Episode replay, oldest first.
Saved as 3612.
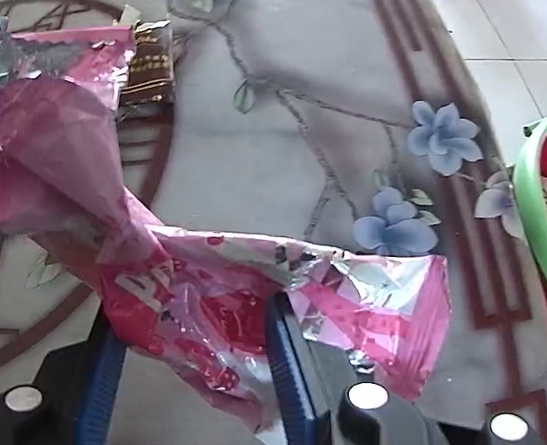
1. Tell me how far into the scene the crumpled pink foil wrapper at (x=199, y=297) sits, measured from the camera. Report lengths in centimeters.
11.1
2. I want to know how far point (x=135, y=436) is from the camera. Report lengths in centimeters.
24.0
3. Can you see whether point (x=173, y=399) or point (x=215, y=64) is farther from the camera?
point (x=215, y=64)
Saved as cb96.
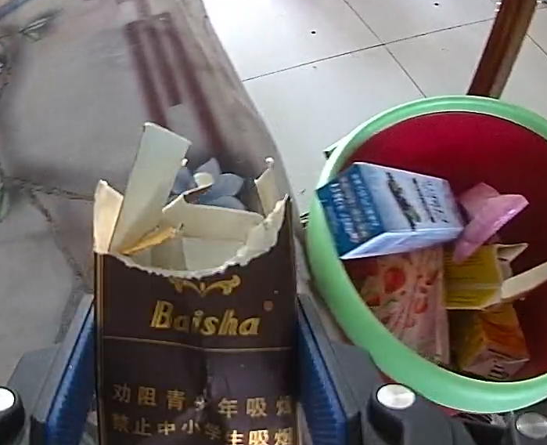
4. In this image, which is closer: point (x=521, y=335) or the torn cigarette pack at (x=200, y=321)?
torn cigarette pack at (x=200, y=321)
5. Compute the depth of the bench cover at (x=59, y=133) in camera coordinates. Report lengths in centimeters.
34.1
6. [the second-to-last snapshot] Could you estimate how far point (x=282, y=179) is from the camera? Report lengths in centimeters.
31.6
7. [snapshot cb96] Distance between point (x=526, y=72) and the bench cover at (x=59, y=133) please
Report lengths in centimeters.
152.6
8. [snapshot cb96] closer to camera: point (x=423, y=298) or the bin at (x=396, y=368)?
bin at (x=396, y=368)
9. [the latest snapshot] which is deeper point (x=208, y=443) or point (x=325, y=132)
point (x=325, y=132)
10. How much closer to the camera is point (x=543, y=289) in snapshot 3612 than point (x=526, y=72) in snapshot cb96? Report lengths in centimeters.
110.3
